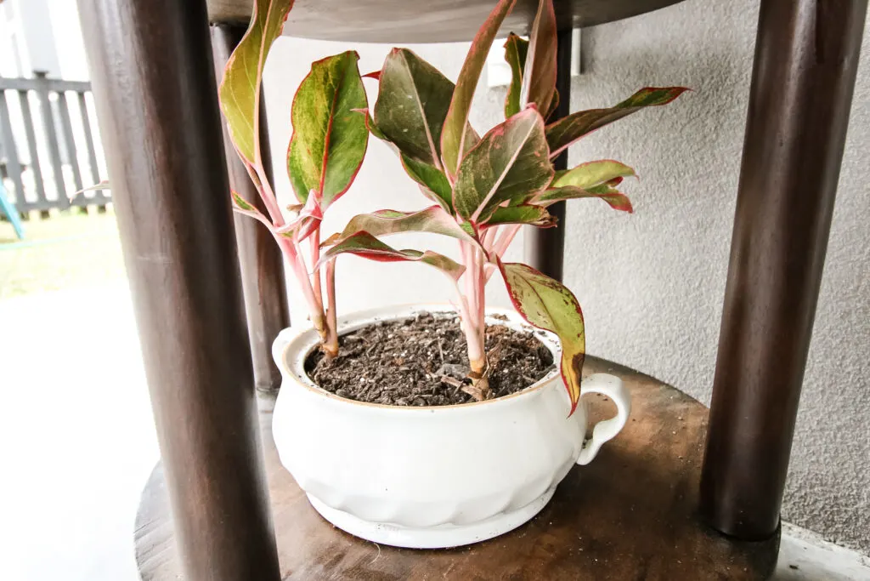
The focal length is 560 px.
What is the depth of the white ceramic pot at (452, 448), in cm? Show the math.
Endpoints: (272, 356), (629, 415)
Actual size ~ 26.4 cm
Size in pixels = sqrt((629 - 272)**2 + (415 - 356)**2) = 362 px
Distance from the camera = focal length * actual size / size in pixels = 560 * 26.4 / 362 = 40.8 cm
